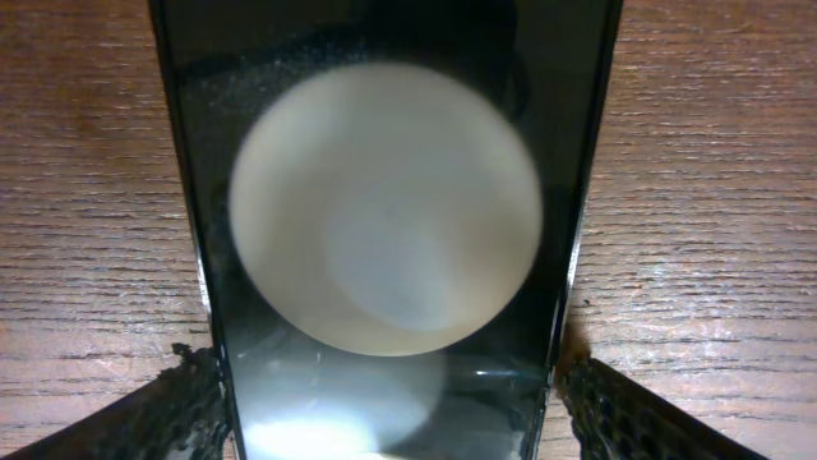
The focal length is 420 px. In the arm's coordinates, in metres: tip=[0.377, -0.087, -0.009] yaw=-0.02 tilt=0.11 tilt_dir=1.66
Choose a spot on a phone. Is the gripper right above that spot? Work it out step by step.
Phone: pixel (327, 403)
Spot straight below the gripper: (404, 377)
Error right in the picture ≈ -0.017 m
Error up in the picture ≈ -0.003 m
Picture right, in the arm's axes = (cos(yaw), sin(yaw)) = (cos(-0.02), sin(-0.02)) = (1.000, -0.020)
Picture up, in the arm's axes = (-sin(yaw), cos(yaw)) = (0.020, 1.000)
Move = error right * picture right + error up * picture up = -0.017 * (1.000, -0.020) + (-0.003) * (0.020, 1.000) = (-0.017, -0.003) m
Goal = tip + move = (0.377, -0.087) + (-0.017, -0.003) = (0.360, -0.090) m
Distance to move = sqrt((-0.017)^2 + (-0.003)^2) = 0.017 m
Lined up (within 0.02 m)? 0.017 < 0.02, so yes
